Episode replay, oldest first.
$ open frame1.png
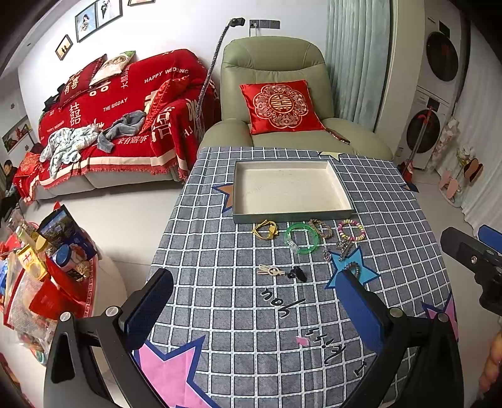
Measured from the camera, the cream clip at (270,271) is 37.1 cm away.
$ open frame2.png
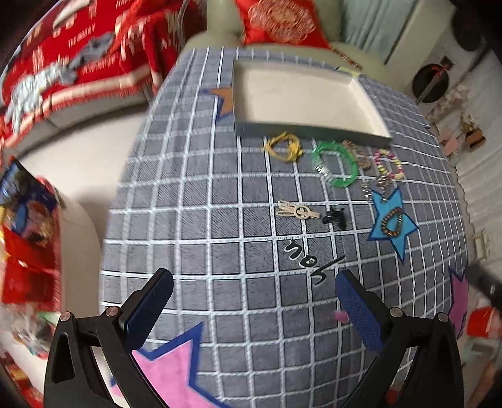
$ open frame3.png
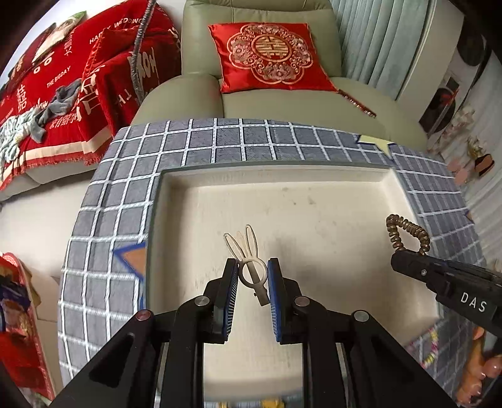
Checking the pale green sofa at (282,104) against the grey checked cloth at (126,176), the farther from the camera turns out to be the pale green sofa.
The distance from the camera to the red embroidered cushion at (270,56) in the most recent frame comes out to 49.7 cm.
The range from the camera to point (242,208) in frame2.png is 24.4 cm.
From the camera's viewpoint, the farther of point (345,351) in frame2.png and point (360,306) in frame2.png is point (345,351) in frame2.png.
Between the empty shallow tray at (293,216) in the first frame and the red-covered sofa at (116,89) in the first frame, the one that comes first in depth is the empty shallow tray.
